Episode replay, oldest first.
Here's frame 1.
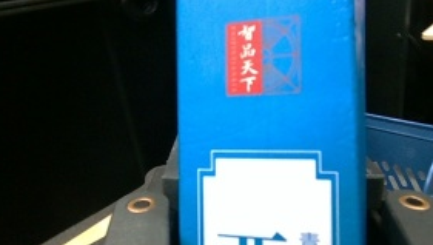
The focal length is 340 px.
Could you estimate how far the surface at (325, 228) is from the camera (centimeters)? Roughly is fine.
about 6 centimetres
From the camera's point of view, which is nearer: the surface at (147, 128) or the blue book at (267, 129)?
the blue book at (267, 129)
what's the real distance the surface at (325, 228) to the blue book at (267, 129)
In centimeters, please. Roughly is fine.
about 2 centimetres
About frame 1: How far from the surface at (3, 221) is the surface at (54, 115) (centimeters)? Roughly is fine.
about 42 centimetres
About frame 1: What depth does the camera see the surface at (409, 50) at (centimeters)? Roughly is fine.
about 146 centimetres
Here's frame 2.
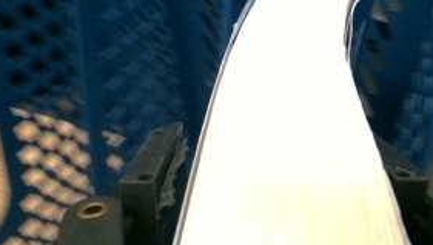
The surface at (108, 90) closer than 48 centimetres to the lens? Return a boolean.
true
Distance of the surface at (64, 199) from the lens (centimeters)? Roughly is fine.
about 29 centimetres
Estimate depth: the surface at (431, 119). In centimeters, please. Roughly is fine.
about 12 centimetres
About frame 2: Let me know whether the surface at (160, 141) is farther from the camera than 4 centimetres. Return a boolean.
true
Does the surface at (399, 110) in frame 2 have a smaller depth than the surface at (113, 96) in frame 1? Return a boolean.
true
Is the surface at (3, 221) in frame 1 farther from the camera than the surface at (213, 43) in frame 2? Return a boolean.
true
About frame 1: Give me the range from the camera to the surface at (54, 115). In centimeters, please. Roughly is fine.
about 129 centimetres
